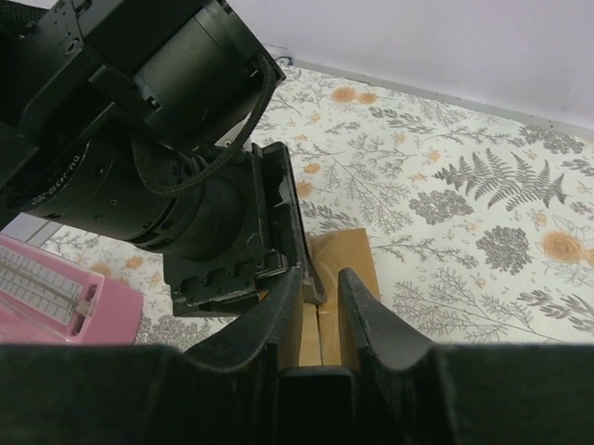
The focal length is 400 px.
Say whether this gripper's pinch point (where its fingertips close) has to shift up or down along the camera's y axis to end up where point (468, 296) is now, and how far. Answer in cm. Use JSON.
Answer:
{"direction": "down", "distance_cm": 5.8}

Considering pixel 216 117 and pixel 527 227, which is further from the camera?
pixel 527 227

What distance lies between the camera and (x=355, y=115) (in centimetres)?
61.1

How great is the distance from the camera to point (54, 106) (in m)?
0.14

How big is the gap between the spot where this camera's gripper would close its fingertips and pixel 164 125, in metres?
0.09

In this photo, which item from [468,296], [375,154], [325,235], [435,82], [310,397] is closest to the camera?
[310,397]

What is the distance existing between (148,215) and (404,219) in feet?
1.15

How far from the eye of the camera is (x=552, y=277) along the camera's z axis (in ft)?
1.33

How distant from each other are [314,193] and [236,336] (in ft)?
1.50

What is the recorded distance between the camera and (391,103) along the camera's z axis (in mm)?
612

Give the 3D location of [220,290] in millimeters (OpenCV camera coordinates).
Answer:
(-45, 41, 243)

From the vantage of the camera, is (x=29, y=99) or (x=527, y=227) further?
(x=527, y=227)

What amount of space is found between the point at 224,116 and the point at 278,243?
97mm

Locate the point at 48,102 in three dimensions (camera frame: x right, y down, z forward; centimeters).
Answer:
(-8.4, -4.1, 14.1)

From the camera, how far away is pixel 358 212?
1.649 feet

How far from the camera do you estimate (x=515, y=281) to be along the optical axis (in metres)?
0.41

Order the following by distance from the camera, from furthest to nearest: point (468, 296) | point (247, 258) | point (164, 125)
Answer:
1. point (468, 296)
2. point (247, 258)
3. point (164, 125)

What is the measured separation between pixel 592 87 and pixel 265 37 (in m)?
0.54

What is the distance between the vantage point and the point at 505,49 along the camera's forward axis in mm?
513

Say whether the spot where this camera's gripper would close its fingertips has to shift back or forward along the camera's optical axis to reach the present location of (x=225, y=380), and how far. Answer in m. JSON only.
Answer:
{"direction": "back", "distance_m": 0.105}

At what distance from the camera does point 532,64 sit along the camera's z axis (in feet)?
1.66

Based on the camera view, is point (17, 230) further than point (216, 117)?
Yes

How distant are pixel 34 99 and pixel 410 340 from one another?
142 mm

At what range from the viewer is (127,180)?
0.18 metres

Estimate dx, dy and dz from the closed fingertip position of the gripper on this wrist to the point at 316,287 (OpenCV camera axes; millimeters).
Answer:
(5, 26, 130)

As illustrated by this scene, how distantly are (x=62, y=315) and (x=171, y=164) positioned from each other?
287mm

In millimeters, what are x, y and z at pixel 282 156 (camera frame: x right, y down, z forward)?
(-9, -44, 272)
